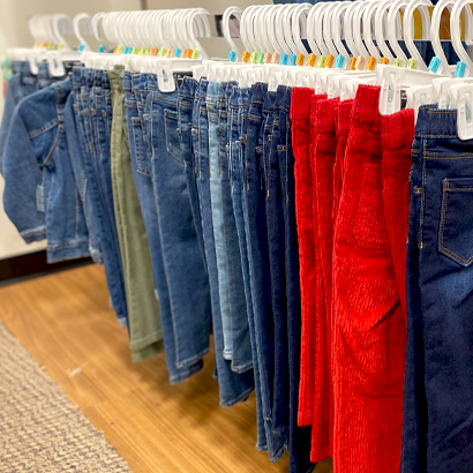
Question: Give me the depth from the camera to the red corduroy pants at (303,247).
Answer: Maybe 109.4 cm.

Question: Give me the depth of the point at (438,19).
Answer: Maybe 98.2 cm.

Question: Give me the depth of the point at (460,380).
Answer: Maybe 96.9 cm.

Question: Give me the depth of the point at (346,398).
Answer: Maybe 101.8 cm.

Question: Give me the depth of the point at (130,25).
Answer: Maybe 155.6 cm.

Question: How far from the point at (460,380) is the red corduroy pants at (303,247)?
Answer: It comes to 28.6 cm.

